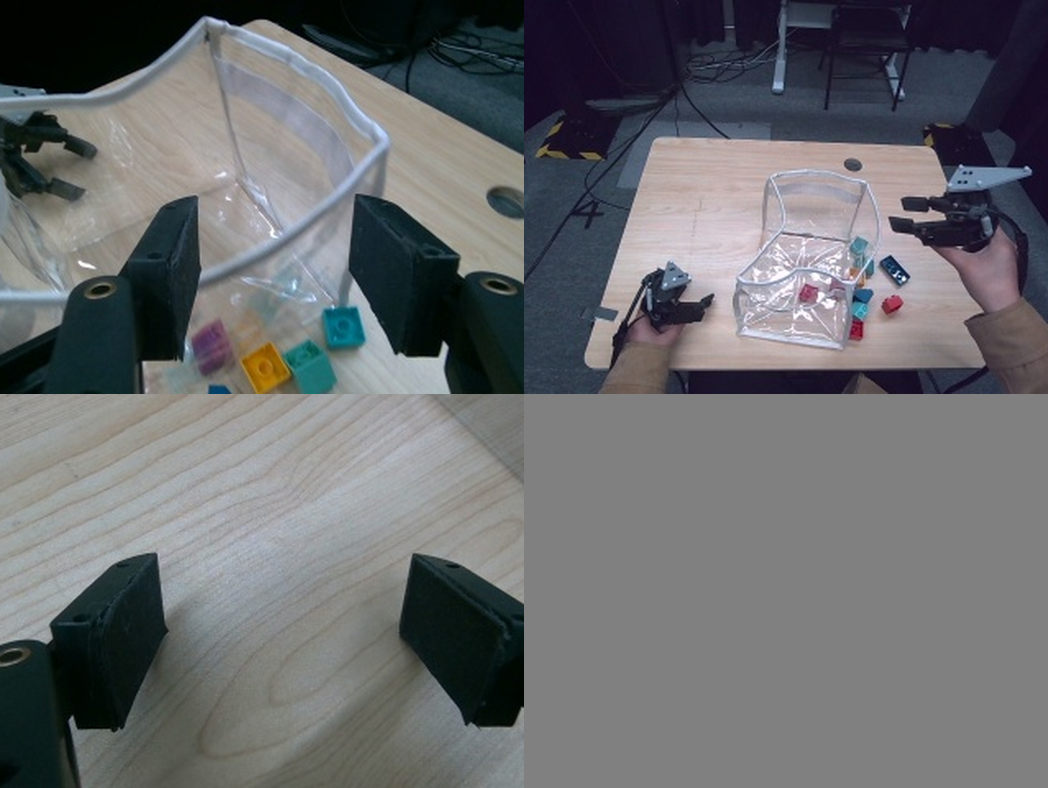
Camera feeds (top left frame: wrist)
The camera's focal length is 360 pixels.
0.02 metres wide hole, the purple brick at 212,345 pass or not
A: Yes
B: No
B
